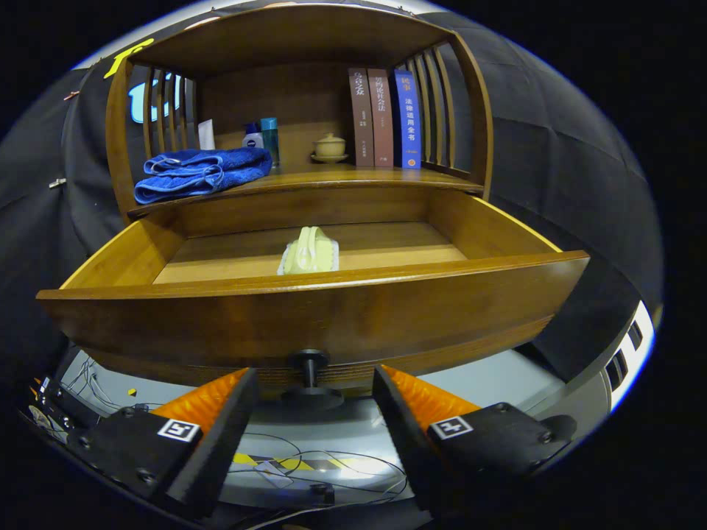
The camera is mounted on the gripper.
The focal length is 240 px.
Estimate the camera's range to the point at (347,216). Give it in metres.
The depth is 0.426 m.

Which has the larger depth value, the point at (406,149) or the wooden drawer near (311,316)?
The point at (406,149) is the more distant one.

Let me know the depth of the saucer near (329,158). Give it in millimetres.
The depth is 473 mm.

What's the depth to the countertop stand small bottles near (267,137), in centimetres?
That's 43.1 cm.

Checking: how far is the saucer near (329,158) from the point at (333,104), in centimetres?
About 20.0 cm.

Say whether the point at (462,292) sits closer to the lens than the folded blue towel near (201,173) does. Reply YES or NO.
YES

